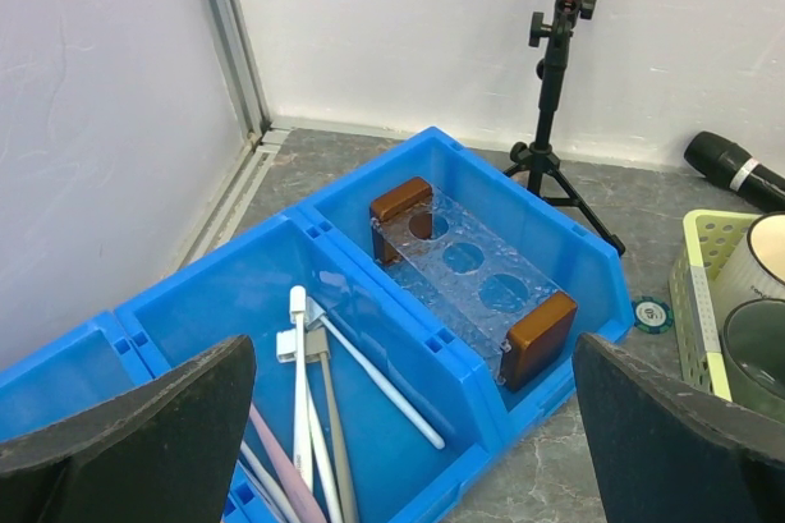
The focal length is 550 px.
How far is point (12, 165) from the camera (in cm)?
39.6
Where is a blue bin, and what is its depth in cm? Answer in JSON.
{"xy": [86, 367], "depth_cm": 38.1}
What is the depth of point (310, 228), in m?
0.425
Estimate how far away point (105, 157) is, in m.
0.484
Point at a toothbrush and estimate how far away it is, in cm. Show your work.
Location: (304, 460)
Endpoints: (296, 285), (303, 480)
Size in pixels = √((303 − 296)² + (480 − 285)²) = 195 px
Actual size ≈ 15.9 cm
Distance = focal length × actual size ÷ size in pixels = 550 × 15.9 ÷ 195 = 44.8 cm
